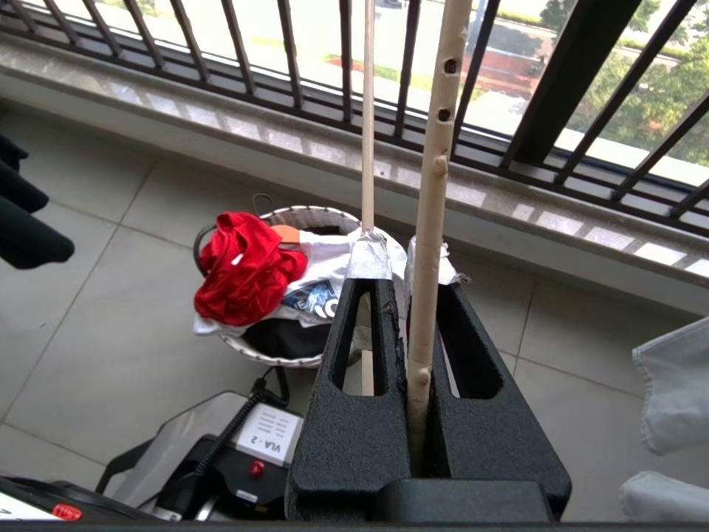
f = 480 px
which is nearer, the laundry basket at column 314, row 213 or the red garment at column 243, row 270 -> the red garment
which is nearer, the surface at column 473, row 65 or the surface at column 688, row 192 -> the surface at column 473, row 65
which is nearer, the surface at column 309, row 251 or the surface at column 526, row 304 -> the surface at column 309, row 251
which is nearer, the surface at column 659, row 137 or the surface at column 91, row 452 -> the surface at column 659, row 137
Depth estimate for the surface at column 260, row 499, please. Report lengths in mm. -> about 925 mm
Straight-line distance, the surface at column 659, row 137 to the red garment at column 243, row 270 in mm? -> about 849 mm
The laundry basket at column 314, row 213 is how far from the surface at column 526, row 304 in mm? -> about 635 mm
How far would I have to move to get from the surface at column 91, row 452 to the surface at column 473, row 65 in a straight line in mm? -> about 1258 mm
